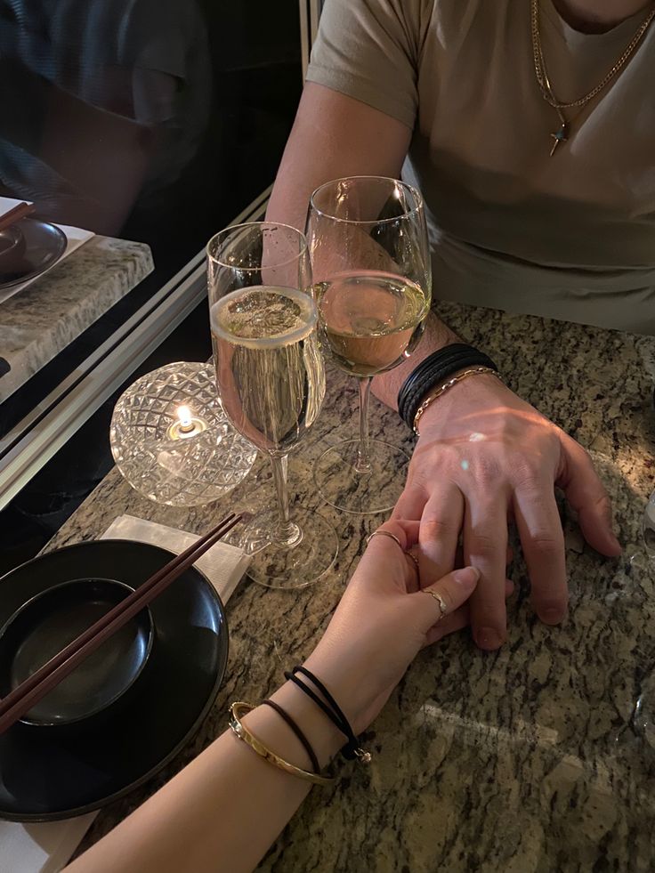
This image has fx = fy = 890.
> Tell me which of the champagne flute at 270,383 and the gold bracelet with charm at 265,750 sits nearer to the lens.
The gold bracelet with charm.
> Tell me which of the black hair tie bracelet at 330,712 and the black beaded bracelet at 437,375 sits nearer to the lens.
The black hair tie bracelet.
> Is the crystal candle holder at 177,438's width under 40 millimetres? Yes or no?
No.
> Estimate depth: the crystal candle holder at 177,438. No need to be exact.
57 centimetres.
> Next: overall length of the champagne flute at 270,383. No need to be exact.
19 centimetres.
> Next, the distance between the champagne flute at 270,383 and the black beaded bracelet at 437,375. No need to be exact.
17 centimetres.
